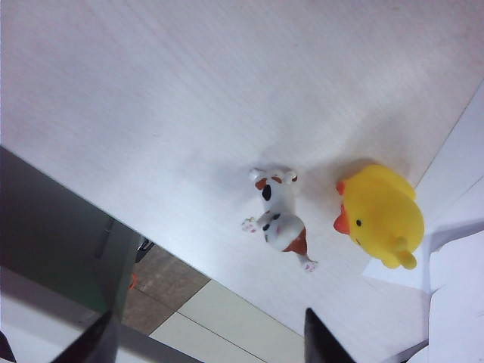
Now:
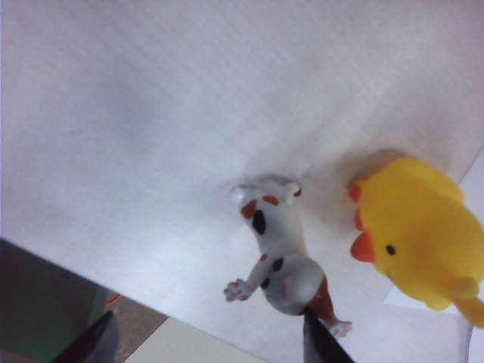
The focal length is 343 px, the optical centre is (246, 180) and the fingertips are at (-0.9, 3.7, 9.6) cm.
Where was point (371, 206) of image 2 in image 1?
[349, 194]
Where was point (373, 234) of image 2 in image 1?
[349, 213]
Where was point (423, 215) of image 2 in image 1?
[381, 201]
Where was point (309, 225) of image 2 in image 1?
[308, 210]
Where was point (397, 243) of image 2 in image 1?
[363, 218]
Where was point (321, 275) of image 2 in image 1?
[302, 226]
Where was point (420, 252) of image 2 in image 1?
[376, 223]
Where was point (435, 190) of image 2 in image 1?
[392, 185]
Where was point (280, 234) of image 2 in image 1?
[280, 201]
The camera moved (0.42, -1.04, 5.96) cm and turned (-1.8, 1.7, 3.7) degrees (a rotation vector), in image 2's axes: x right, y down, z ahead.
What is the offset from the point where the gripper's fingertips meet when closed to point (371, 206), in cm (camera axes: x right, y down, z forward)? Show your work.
In image 1: (349, 194)
Lens distortion: small
Without the rotation = (349, 194) rotated by (1.8, -1.7, -3.7) degrees = (338, 177)
Shift in x = 338 - 371 = -33 px
Pixels from centre = 338 - 246 = 92 px
Depth = (focal length * move right - pixels from centre * move ahead) / shift = (343 * 0.42 - 92 * 5.96) / (-33) = (144.06 - 548.32) / (-33) = -404.26 / (-33) = 12.3 cm
Right of the camera = (x - centre x) * depth / focal length = (371 - 246) * 12.3 / 343 = 4.5 cm
Down from the camera = (y - centre y) * depth / focal length = (206 - 180) * 12.3 / 343 = 0.9 cm
From the fingertips = (right, down, depth) - fingertips = (4.5, 0.9, 12.3) - (-0.9, 3.7, 9.6) = (5.4, -2.8, 2.7) cm
Would the fingertips close on that exact spot? no
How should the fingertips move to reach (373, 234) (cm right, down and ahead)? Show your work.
In image 1: (349, 213)
Lens distortion: small
Without the rotation = (349, 213) rotated by (1.8, -1.7, -3.7) degrees = (339, 196)
Shift in y = 196 - 234 = -38 px
Pixels from centre = 196 - 180 = 16 px
Depth = (focal length * move down - pixels from centre * move ahead) / shift = (343 * (-1.04) - 16 * 5.96) / (-38) = (-356.72 - 95.36) / (-38) = -452.08 / (-38) = 11.9 cm
Right of the camera = (x - centre x) * depth / focal length = (373 - 246) * 11.9 / 343 = 4.4 cm
Down from the camera = (y - centre y) * depth / focal length = (234 - 180) * 11.9 / 343 = 1.9 cm
From the fingertips = (right, down, depth) - fingertips = (4.4, 1.9, 11.9) - (-0.9, 3.7, 9.6) = (5.3, -1.8, 2.3) cm
Would the fingertips close on that exact spot? no
